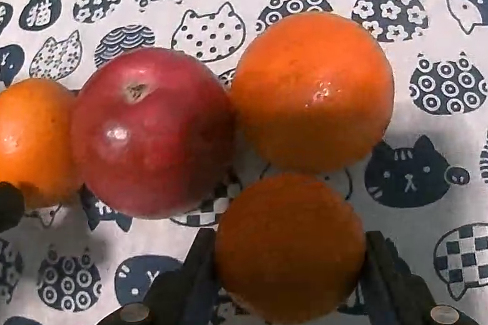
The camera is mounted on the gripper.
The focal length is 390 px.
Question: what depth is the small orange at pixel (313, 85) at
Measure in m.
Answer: 0.131 m

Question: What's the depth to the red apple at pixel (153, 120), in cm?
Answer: 12.8 cm

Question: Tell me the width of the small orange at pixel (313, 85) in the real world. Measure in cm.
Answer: 6.0 cm

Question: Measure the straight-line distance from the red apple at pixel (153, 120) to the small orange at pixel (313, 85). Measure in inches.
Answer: 2.2 in

